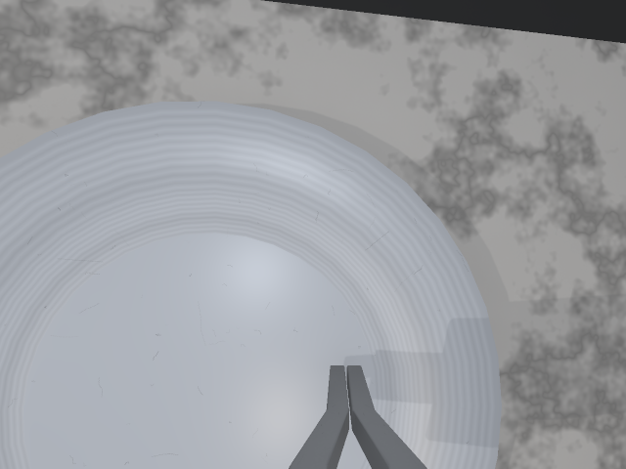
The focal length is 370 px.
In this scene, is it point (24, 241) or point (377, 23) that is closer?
point (24, 241)

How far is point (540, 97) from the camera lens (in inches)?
7.44

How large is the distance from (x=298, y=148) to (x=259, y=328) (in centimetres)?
8.1

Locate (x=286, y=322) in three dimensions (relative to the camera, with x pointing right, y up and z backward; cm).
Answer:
(-1.2, -4.0, -16.4)

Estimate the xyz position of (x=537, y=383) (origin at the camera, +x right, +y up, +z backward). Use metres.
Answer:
(0.113, -0.075, -0.183)

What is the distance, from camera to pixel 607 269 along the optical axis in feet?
0.625

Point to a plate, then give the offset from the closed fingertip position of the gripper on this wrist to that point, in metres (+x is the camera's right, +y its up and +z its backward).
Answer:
(227,297), offset (-0.052, 0.034, -0.001)

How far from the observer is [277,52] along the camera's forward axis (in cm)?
17.2

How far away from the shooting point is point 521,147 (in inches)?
7.35

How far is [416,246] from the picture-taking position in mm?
163

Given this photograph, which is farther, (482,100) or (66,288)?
(482,100)

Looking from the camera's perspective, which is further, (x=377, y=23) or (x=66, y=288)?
(x=377, y=23)

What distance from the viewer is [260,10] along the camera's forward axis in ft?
0.564

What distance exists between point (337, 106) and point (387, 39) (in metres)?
0.042

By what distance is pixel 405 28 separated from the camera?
0.181 meters

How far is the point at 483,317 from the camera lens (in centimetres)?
16.4

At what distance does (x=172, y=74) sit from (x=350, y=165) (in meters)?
0.091

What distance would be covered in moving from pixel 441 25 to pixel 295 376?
0.605 feet
